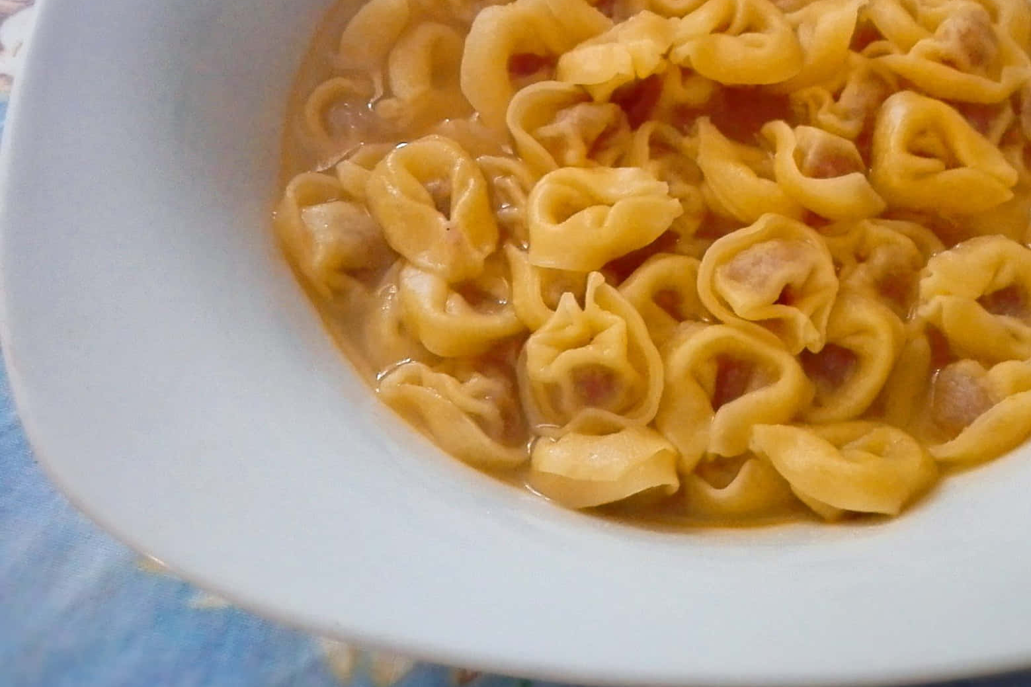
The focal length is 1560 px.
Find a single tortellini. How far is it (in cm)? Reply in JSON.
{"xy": [848, 465], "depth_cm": 23.7}
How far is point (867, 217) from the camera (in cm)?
26.9
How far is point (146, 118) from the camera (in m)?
0.248
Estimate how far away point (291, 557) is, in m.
0.209
